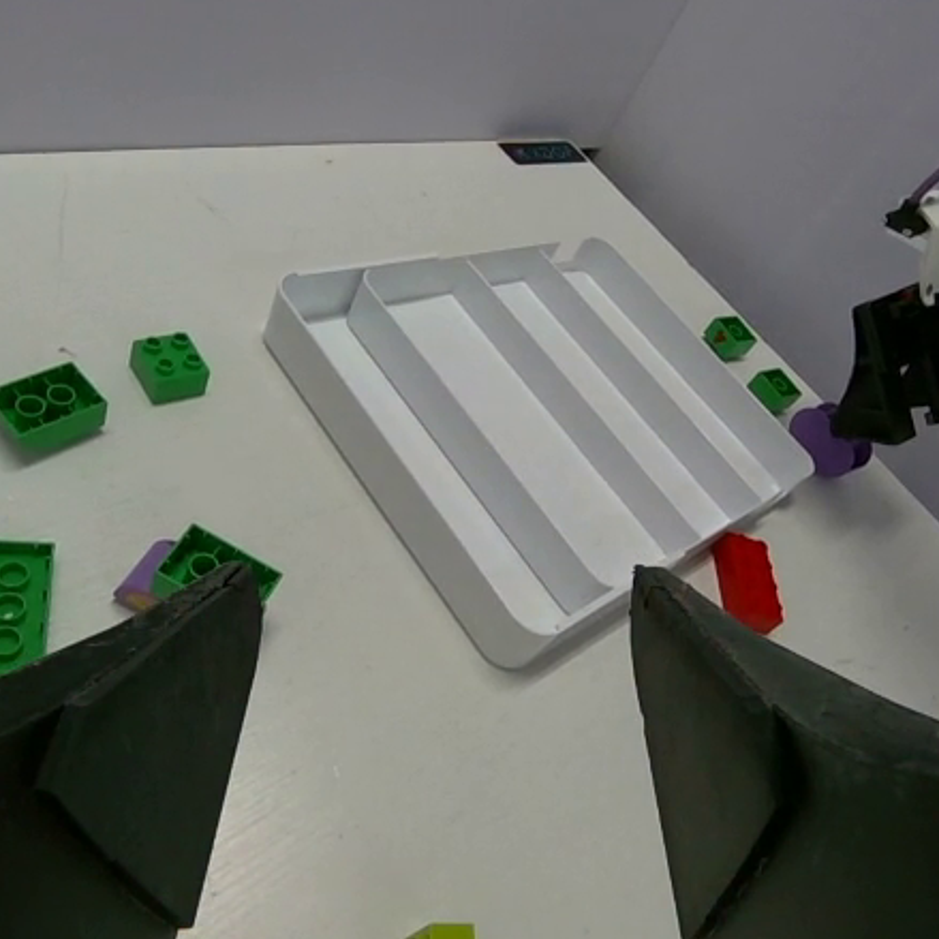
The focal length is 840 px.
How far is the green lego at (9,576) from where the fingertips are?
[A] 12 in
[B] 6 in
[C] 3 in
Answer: [A] 12 in
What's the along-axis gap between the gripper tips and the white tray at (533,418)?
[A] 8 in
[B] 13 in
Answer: [B] 13 in
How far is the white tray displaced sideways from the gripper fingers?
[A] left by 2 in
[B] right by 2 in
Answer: [B] right by 2 in
